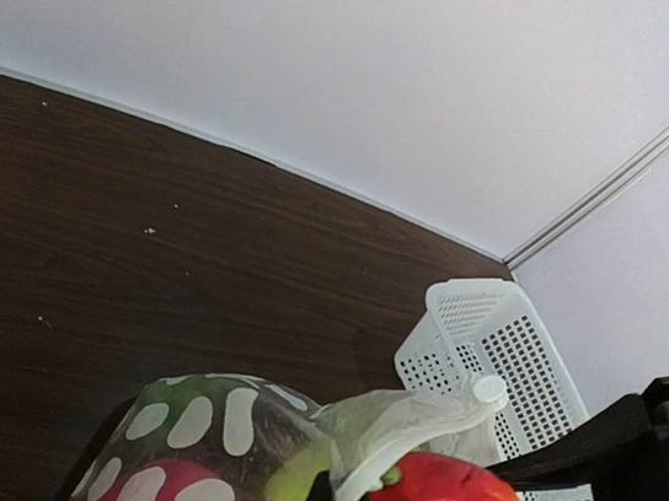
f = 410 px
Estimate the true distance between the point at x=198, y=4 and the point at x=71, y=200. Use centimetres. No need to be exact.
My estimate is 26 cm.

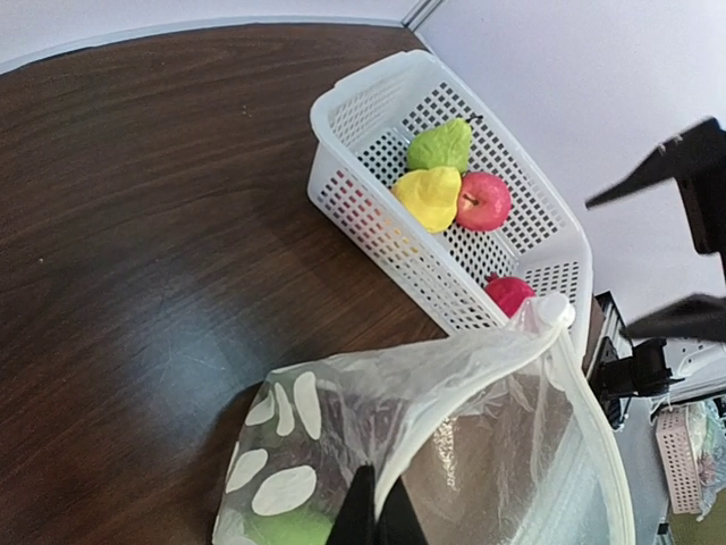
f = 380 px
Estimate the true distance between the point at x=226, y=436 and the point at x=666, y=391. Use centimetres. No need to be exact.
My estimate is 60 cm.

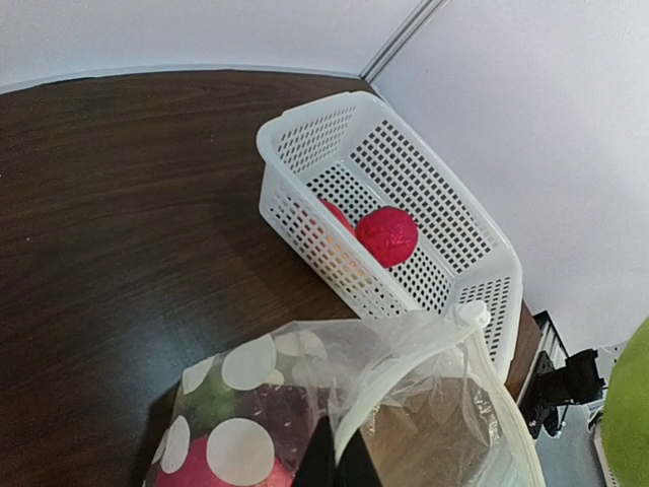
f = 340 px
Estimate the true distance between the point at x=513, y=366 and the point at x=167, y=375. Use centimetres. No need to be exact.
My estimate is 53 cm.

